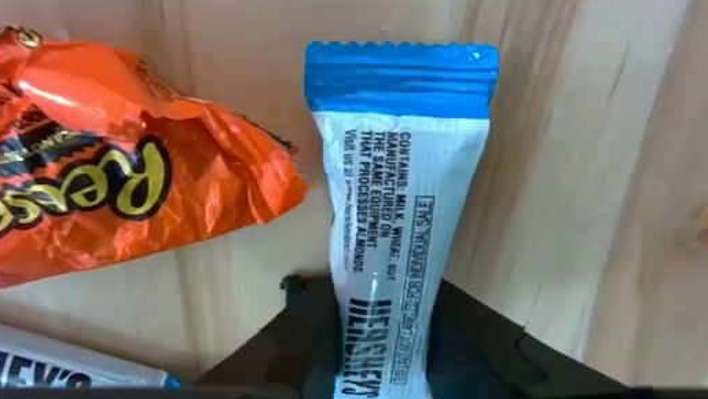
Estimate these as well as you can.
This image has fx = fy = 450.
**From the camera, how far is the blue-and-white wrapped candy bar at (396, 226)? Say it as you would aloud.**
eight centimetres

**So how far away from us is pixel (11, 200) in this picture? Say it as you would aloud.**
eight centimetres

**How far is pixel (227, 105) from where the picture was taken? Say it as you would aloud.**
nine centimetres

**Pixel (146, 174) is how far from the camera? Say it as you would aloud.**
eight centimetres

